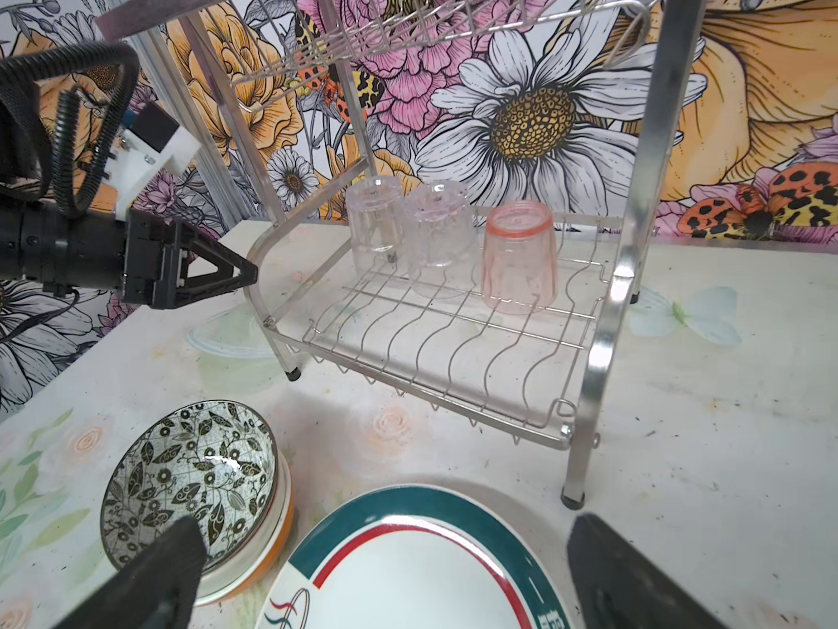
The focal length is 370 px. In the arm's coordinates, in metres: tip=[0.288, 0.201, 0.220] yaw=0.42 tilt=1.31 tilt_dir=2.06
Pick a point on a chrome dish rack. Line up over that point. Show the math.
Chrome dish rack: pixel (517, 373)
Going straight down, the gripper lands: below the image
Offset right in the image ≈ 0.087 m
Offset up in the image ≈ 0.210 m
Image right, in the arm's axes = (cos(yaw), sin(yaw)) = (cos(0.42), sin(0.42)) = (0.913, 0.408)
Image up, in the arm's axes = (-sin(yaw), cos(yaw)) = (-0.408, 0.913)
Move = offset right × image right + offset up × image up = 0.087 × (0.913, 0.408) + 0.210 × (-0.408, 0.913) = (-0.006, 0.227) m
Target = tip + move = (0.288, 0.201) + (-0.006, 0.227) = (0.282, 0.428) m
Length of the move = √((-0.006)² + 0.227²) = 0.227 m
Already lined up (within 0.02 m)? 0.227 ≥ 0.02, so no
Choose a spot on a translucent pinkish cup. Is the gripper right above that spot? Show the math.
Translucent pinkish cup: pixel (521, 242)
Going straight down, the gripper lands: below the image
Offset right in the image ≈ 0.097 m
Offset up in the image ≈ 0.235 m
Image right, in the arm's axes = (cos(yaw), sin(yaw)) = (cos(0.42), sin(0.42)) = (0.913, 0.408)
Image up, in the arm's axes = (-sin(yaw), cos(yaw)) = (-0.408, 0.913)
Move = offset right × image right + offset up × image up = 0.097 × (0.913, 0.408) + 0.235 × (-0.408, 0.913) = (-0.007, 0.254) m
Target = tip + move = (0.288, 0.201) + (-0.007, 0.254) = (0.281, 0.455) m
Length of the move = √((-0.007)² + 0.254²) = 0.254 m
Lined up (within 0.02 m)? 0.254 ≥ 0.02, so no
